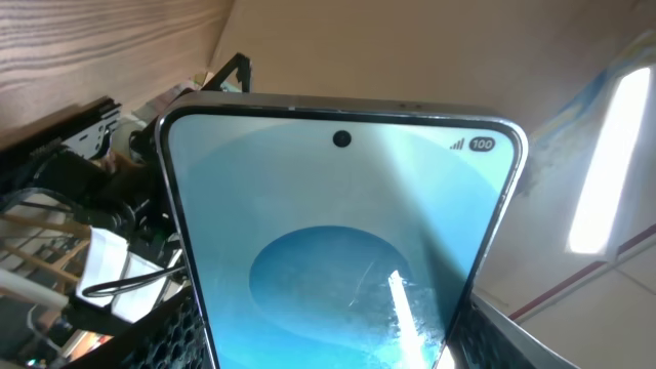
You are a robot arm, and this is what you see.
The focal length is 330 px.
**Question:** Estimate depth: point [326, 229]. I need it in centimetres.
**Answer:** 7.5 centimetres

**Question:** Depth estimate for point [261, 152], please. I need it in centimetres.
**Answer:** 6.6 centimetres

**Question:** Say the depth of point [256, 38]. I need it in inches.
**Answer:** 31.5 inches

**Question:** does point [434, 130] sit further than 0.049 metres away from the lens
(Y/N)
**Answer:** Y

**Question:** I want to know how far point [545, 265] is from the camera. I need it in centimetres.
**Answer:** 236.1 centimetres

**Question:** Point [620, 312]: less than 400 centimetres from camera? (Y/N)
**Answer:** Y

